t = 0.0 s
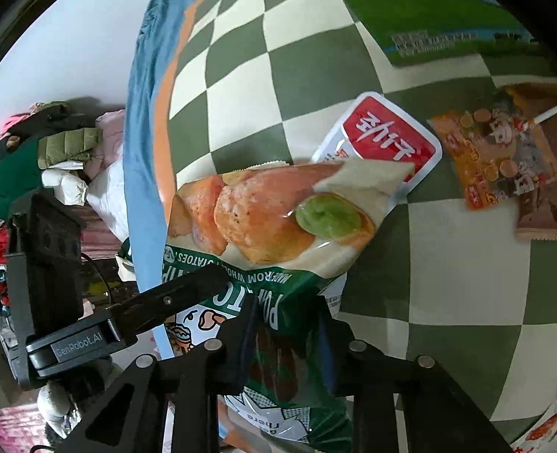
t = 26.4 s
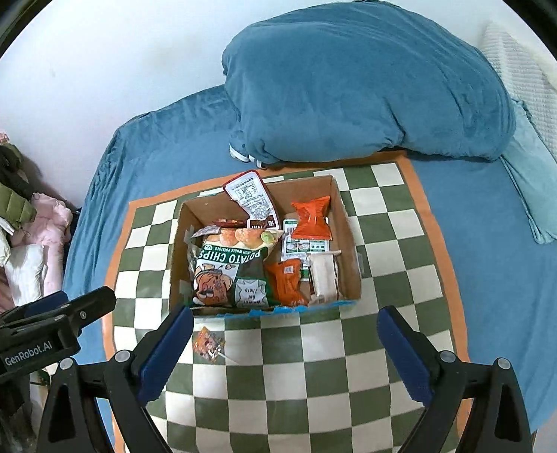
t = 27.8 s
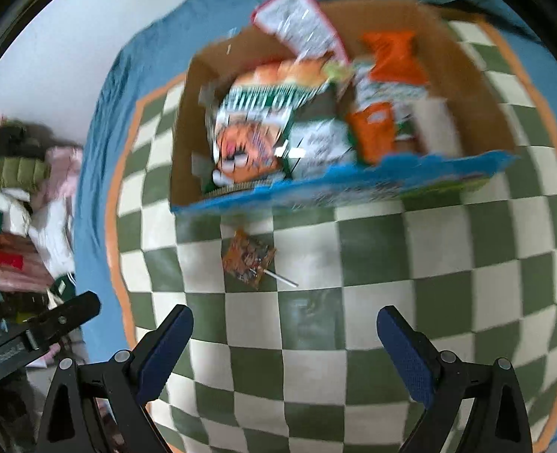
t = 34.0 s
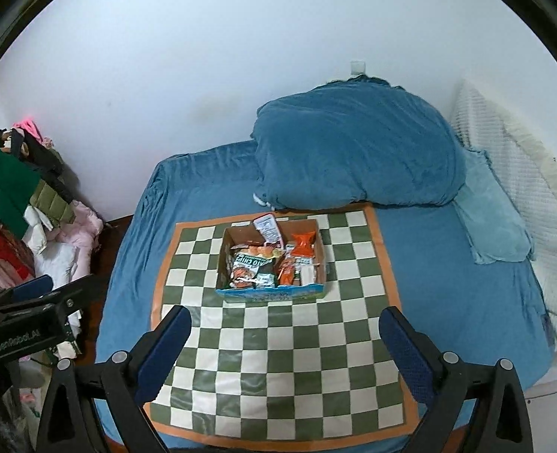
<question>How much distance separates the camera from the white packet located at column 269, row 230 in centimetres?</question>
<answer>Roughly 81.0 centimetres.</answer>
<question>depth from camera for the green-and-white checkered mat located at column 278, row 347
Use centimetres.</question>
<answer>Roughly 62.5 centimetres.</answer>
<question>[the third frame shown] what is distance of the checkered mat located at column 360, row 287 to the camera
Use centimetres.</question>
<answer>Roughly 23.8 centimetres.</answer>
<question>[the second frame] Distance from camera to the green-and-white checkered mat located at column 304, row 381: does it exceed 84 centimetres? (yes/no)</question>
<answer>No.</answer>
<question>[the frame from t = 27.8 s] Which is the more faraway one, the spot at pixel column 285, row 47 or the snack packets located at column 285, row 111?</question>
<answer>The spot at pixel column 285, row 47.</answer>
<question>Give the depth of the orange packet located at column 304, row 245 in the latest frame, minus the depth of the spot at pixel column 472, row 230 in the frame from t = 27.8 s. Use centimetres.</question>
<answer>60.7 centimetres.</answer>
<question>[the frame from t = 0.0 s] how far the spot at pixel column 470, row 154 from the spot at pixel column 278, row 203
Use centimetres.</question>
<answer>Roughly 10.7 centimetres.</answer>
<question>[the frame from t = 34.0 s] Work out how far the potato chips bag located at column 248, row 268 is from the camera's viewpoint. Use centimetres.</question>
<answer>Roughly 72.7 centimetres.</answer>
